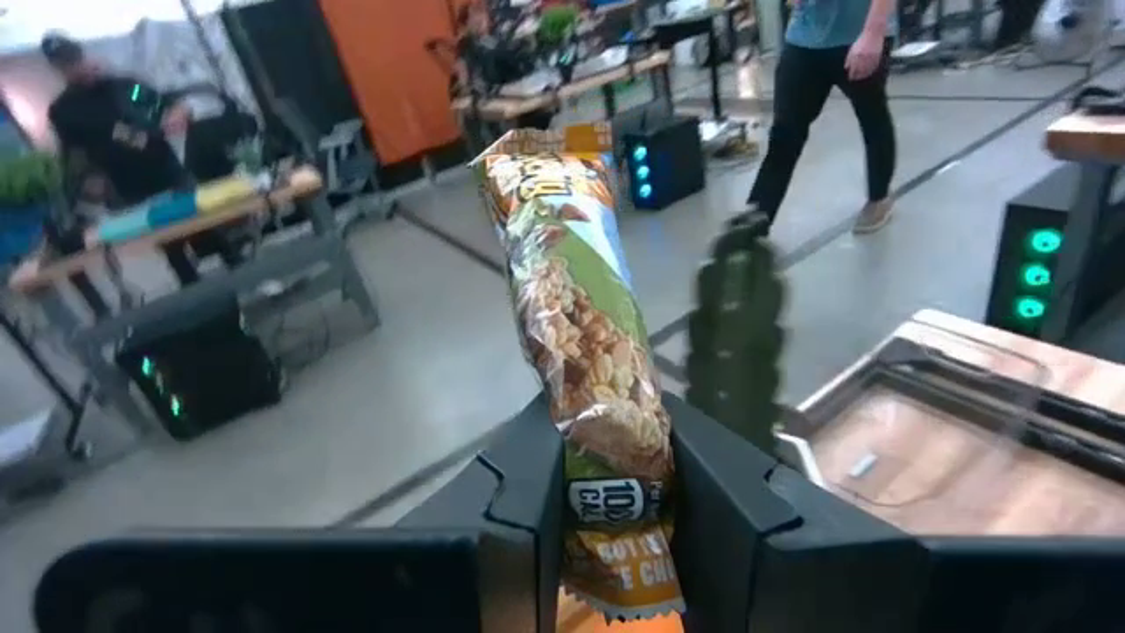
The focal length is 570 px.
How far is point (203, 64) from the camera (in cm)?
341.5
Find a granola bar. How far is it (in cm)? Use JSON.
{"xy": [572, 334], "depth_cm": 9.6}
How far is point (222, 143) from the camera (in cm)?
301.4
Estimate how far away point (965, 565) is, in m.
0.034
